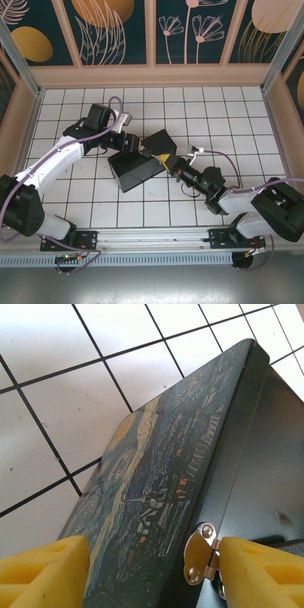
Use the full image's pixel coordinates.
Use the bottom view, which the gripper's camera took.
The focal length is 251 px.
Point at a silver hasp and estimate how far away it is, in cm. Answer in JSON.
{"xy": [201, 554], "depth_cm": 9.8}
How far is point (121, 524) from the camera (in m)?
0.144
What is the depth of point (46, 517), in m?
0.233
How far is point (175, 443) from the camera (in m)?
0.144
